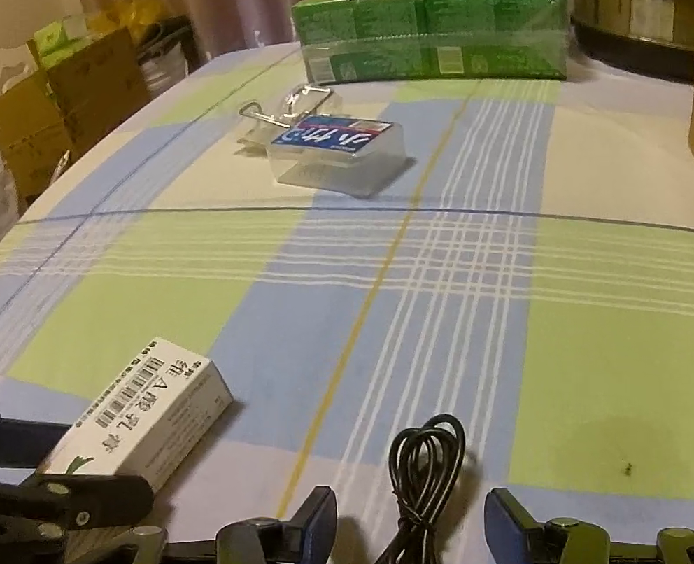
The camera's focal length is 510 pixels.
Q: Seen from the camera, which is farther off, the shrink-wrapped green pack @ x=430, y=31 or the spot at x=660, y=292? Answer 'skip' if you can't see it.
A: shrink-wrapped green pack @ x=430, y=31
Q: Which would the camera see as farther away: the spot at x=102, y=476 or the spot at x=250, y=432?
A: spot at x=250, y=432
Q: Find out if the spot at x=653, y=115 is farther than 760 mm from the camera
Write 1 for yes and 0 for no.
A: 0
